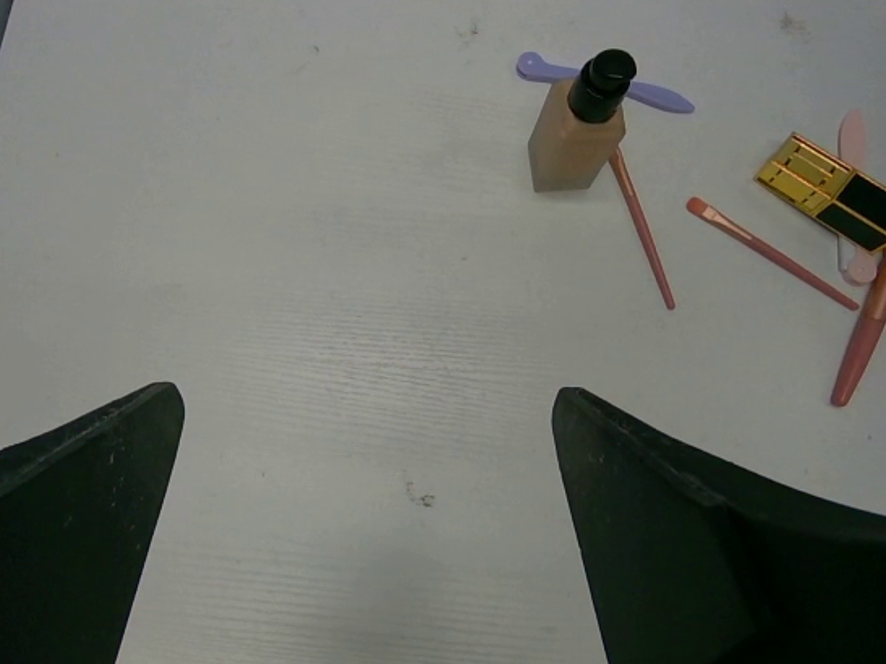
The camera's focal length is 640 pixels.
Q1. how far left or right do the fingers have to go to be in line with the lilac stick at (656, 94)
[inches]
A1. 6.3 in right

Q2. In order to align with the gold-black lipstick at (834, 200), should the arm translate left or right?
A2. right

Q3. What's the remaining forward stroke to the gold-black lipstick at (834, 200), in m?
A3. 0.178 m

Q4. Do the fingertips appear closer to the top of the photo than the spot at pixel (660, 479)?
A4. yes

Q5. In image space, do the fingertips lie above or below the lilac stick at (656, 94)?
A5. below

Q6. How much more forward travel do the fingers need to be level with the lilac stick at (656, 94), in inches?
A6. 10.0 in

